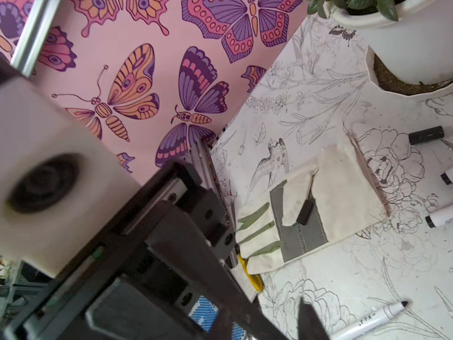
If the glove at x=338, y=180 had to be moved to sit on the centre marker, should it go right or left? left
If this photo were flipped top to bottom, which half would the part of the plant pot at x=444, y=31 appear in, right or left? right
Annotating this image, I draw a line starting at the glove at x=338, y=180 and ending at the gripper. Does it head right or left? left
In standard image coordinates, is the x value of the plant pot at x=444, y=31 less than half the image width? no
